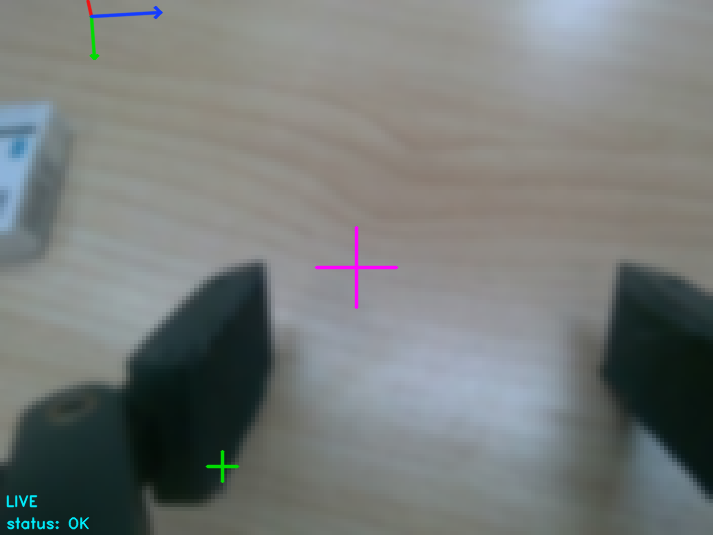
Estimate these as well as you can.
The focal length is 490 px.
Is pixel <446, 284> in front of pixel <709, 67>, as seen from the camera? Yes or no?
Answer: Yes
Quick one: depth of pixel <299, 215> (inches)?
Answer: 5.0
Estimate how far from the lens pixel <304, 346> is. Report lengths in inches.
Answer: 4.3
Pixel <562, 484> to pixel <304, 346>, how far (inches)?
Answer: 2.3
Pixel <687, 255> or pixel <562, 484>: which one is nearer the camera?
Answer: pixel <562, 484>
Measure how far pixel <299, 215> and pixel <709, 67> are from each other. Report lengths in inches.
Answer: 5.3
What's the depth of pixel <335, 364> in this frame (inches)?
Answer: 4.2
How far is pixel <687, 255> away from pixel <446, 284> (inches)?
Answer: 2.4
